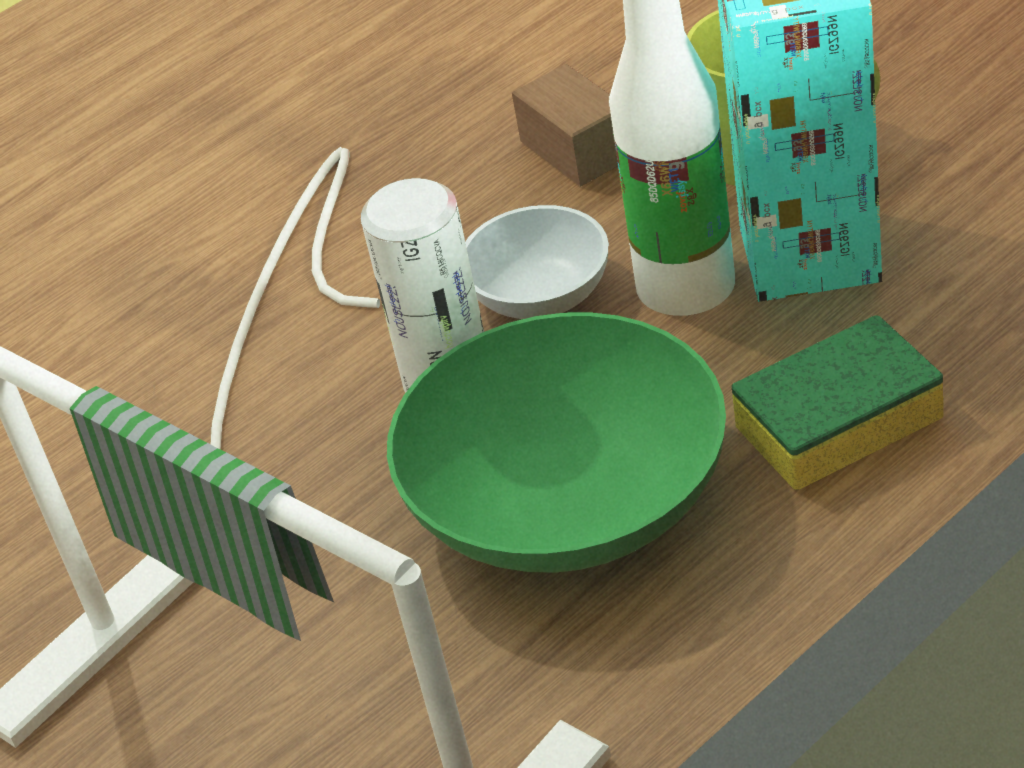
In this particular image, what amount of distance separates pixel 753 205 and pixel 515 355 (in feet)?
0.525

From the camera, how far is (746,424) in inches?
45.14

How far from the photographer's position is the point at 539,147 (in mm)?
1368

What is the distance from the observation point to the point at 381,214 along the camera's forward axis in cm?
113.5

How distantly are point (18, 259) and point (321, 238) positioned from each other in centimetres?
20.8

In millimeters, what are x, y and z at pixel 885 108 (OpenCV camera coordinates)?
(242, -179, 1358)

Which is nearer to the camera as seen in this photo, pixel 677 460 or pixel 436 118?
pixel 677 460

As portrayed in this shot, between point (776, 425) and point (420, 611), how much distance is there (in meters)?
0.327

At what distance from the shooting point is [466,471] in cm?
115.9

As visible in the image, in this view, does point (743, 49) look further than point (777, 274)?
No

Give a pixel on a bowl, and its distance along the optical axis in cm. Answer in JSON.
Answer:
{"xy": [537, 260], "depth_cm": 129.1}

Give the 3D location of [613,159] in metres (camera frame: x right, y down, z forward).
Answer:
(0.065, -0.145, 1.349)

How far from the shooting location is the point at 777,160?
3.837ft

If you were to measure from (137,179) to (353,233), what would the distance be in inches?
6.99

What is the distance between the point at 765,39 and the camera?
3.658 ft

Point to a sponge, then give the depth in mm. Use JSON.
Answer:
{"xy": [837, 401], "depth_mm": 1122}

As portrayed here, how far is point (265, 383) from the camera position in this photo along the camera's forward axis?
1253mm

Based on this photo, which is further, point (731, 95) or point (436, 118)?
point (436, 118)

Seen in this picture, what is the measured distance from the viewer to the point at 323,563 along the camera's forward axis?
113.8cm
